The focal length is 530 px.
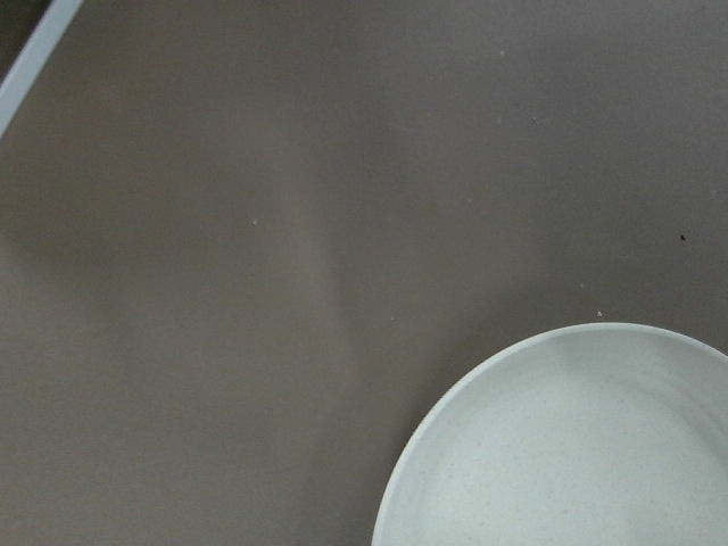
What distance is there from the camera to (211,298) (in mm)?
230

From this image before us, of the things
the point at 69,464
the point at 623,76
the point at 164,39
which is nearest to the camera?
the point at 69,464

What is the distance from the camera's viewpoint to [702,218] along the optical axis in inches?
10.12

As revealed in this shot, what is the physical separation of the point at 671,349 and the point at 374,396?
12.8 centimetres

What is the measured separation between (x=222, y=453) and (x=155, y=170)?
12.6 centimetres

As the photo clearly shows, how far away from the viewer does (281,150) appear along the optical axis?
23.9cm

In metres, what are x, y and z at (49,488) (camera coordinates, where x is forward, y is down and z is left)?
(0.216, 0.087, 0.129)

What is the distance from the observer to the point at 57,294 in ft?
0.734

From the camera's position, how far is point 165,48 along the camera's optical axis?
23.8 cm

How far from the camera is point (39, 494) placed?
0.707 ft

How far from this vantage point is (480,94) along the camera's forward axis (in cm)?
25.1

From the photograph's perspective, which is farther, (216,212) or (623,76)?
(623,76)

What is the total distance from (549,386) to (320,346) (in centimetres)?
10.3

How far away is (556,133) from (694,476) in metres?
0.170

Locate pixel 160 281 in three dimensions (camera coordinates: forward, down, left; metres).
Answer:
(0.228, 0.002, 0.088)

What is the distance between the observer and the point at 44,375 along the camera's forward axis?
8.67 inches

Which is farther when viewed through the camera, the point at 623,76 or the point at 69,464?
the point at 623,76

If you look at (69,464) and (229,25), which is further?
(229,25)

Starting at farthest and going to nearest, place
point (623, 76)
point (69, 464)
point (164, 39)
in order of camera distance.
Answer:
point (623, 76)
point (164, 39)
point (69, 464)

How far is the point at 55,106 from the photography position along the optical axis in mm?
231

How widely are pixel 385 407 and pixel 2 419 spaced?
0.159m

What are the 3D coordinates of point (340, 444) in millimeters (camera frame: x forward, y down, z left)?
(230, 73, 10)

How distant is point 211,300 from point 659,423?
20.9 centimetres
